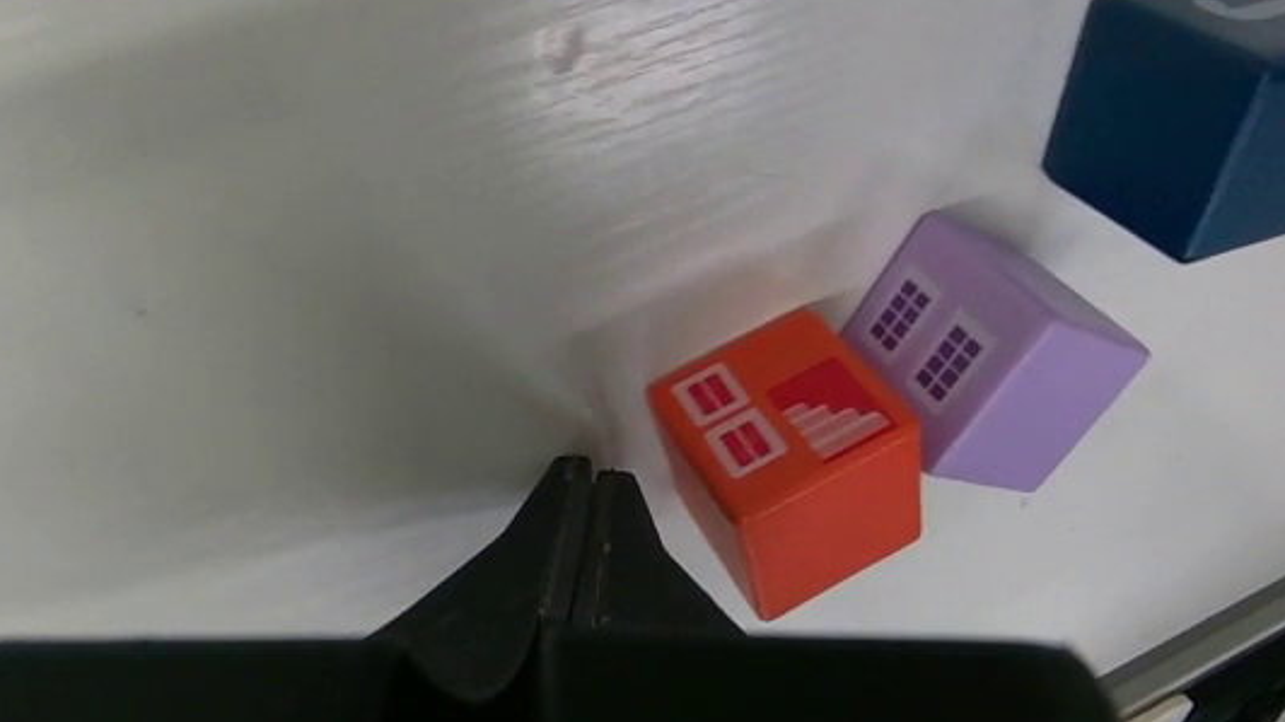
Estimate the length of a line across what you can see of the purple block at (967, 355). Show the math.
True span ≈ 3.9 cm
Opposite edges: (876, 286), (1077, 440)
Apparent span = √((1077 - 876)² + (440 - 286)²) = 253 px
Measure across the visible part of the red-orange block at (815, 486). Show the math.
True span ≈ 4.0 cm
Opposite edges: (735, 340), (861, 568)
Apparent span = √((861 - 735)² + (568 - 340)²) = 260 px
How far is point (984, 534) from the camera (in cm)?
22.3
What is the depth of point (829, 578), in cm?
14.3
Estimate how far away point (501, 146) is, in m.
0.109
